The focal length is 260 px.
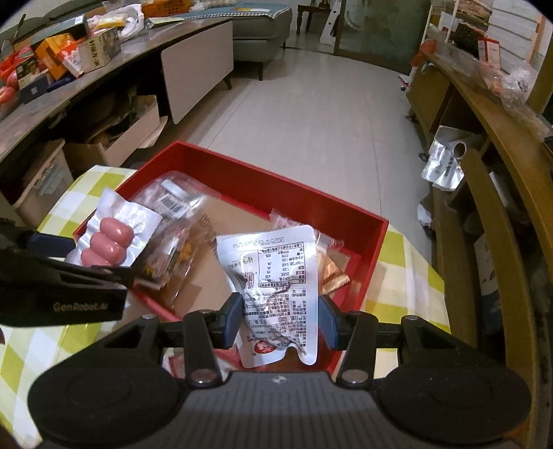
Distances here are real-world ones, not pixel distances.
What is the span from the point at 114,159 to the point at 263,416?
67.4 cm

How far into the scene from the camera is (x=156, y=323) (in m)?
0.081

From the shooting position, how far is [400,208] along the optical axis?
0.715m

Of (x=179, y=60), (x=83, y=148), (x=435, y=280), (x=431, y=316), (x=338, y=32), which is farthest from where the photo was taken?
(x=338, y=32)

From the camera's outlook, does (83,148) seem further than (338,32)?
No

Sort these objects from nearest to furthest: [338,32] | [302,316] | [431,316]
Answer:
[302,316], [431,316], [338,32]

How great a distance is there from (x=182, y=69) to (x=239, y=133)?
322 mm

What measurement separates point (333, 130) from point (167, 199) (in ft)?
2.794

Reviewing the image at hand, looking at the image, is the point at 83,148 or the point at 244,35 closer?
the point at 83,148

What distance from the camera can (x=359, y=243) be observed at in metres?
0.280

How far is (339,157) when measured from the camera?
832mm

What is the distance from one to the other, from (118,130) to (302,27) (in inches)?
114.92

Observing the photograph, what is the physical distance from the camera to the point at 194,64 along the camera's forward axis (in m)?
0.704

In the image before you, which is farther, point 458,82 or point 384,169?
point 384,169

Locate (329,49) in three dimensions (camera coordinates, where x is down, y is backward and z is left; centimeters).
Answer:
(-169.0, -178.7, -45.4)

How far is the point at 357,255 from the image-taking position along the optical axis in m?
0.293

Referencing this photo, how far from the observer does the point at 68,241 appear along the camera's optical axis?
6.66 inches

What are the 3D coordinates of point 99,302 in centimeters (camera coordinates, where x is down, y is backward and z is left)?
(3.2, -10.5, 9.1)

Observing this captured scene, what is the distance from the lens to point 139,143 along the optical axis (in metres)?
0.601

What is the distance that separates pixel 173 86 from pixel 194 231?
0.627 m

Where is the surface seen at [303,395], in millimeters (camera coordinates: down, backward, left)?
(35, -50, -6)

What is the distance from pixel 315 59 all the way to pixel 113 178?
1813 millimetres

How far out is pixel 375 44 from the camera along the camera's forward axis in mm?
1589
